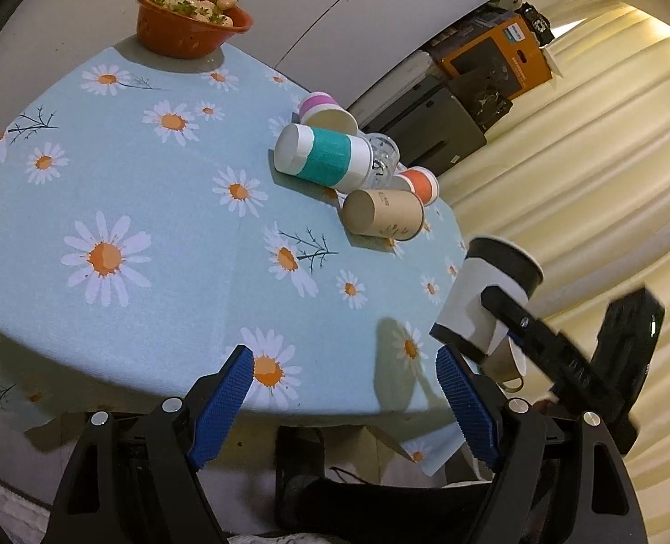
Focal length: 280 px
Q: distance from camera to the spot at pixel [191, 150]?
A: 9 inches
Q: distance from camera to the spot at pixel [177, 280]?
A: 7 inches
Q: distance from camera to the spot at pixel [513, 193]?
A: 40 inches
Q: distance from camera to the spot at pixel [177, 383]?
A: 5 inches
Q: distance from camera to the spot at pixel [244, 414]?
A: 6 inches
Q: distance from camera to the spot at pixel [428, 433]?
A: 20 inches
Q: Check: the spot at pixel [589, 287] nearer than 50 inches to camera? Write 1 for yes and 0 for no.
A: 1
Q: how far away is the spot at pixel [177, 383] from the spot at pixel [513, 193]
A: 51 inches
